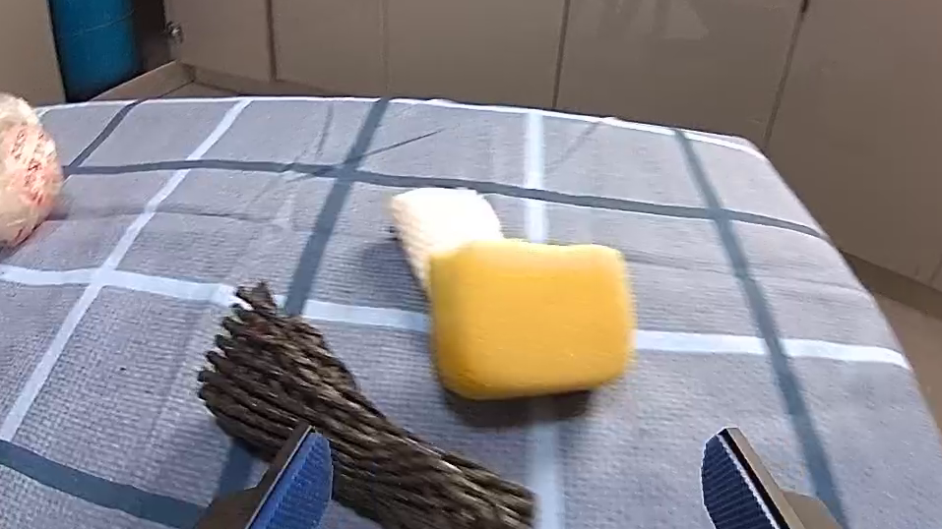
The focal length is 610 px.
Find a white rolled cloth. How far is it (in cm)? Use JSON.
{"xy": [445, 216], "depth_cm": 27.4}
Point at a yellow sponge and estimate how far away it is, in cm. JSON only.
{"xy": [530, 315], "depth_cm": 20.4}
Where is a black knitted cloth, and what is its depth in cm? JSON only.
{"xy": [365, 433], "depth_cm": 17.2}
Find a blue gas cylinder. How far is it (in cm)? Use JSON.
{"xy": [91, 14], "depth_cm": 134.5}
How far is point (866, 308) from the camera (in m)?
0.29
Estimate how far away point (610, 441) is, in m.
0.21
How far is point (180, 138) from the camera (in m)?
0.36
